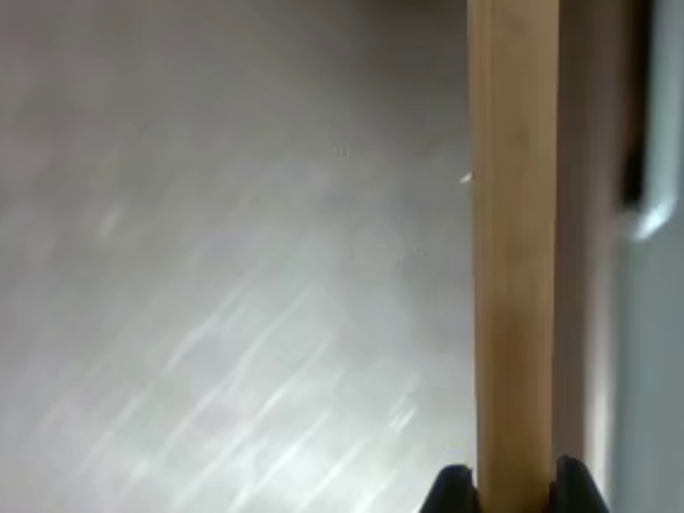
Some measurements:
What's the camera's distance to the point at (528, 220)?
=> 0.077m.
Estimate, in the real 3D scene, the distance from the point at (119, 116) to the point at (528, 220).
=> 0.131m.
Which is closest to the camera between the point at (384, 133) and the point at (526, 490)?
=> The point at (526, 490).
Is the point at (162, 8) at less than 0.14m from the camera? Answer yes or no.
=> No.
Judging from the image, how far is the point at (586, 193) from the point at (162, 8)?
=> 0.104m.
I'm trying to figure out if the point at (523, 266) or the point at (119, 116) is closer to the camera. Which?
=> The point at (523, 266).
how far away is the point at (586, 193) from the camera in this shot
=> 0.181m.
